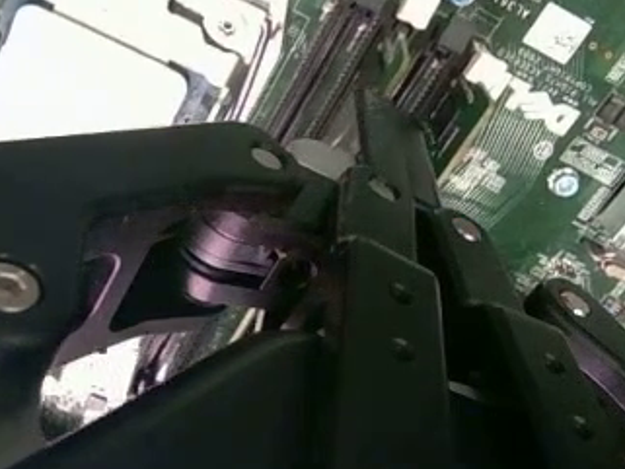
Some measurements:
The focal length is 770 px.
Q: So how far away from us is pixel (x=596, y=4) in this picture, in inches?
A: about 7.0 inches
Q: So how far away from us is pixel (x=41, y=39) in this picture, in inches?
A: about 7.0 inches
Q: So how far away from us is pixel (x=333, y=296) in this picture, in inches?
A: about 3.7 inches
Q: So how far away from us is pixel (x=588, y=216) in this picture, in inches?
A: about 8.3 inches
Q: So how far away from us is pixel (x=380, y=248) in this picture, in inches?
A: about 4.1 inches
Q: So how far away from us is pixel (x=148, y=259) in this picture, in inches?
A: about 4.4 inches
